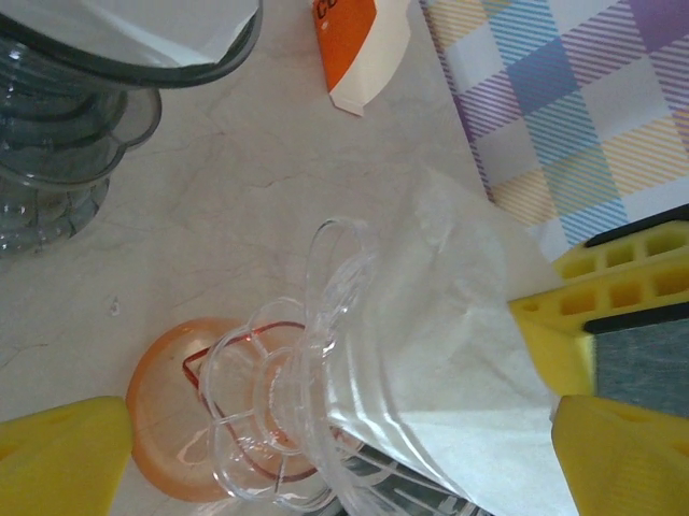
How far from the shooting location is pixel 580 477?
8.5cm

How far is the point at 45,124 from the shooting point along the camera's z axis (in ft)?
0.480

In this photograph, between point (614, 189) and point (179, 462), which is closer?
point (179, 462)

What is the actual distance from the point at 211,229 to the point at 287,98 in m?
0.169

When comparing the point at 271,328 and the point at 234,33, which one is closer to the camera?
the point at 234,33

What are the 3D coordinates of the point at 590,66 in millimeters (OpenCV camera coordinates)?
(375, -288, 622)

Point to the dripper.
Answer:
[291, 398]

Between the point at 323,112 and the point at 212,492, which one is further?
the point at 323,112

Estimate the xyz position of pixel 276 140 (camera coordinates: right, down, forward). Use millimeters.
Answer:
(-55, -105, 371)

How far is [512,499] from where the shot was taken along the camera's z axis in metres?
0.149

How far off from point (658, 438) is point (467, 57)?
2.590 feet

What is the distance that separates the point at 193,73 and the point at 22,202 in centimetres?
12.3

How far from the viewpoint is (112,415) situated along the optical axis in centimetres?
8.6

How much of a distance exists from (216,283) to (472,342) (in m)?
0.199

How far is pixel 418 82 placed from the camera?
24.24 inches

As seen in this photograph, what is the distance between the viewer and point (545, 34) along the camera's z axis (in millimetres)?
655

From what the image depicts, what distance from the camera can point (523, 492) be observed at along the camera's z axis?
0.485 ft

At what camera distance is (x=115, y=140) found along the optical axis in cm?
16.3
